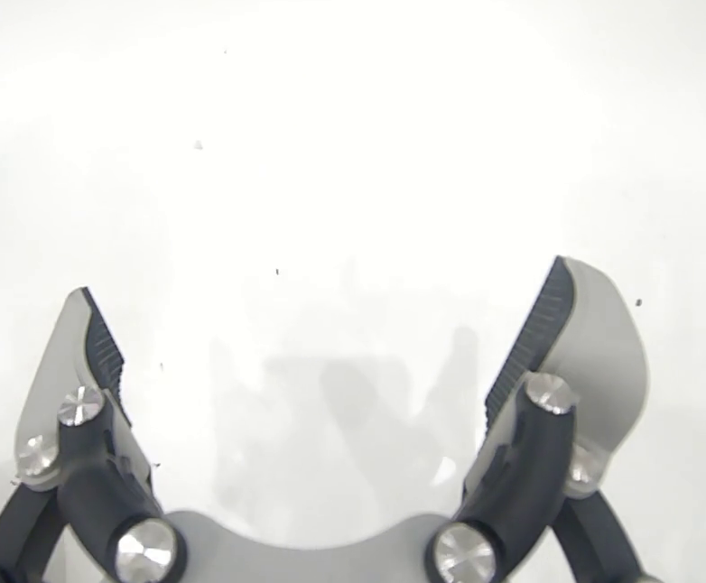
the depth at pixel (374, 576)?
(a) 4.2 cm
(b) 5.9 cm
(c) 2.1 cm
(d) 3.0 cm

(b)

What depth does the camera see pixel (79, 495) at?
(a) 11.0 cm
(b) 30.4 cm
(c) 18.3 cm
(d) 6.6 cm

(d)

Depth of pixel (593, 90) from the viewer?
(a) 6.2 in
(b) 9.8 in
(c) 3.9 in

(b)

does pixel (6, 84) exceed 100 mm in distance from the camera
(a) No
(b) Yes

(b)

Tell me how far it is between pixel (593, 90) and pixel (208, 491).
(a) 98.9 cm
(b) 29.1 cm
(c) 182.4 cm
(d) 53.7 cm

(b)

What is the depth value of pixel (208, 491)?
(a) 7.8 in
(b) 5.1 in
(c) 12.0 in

(a)

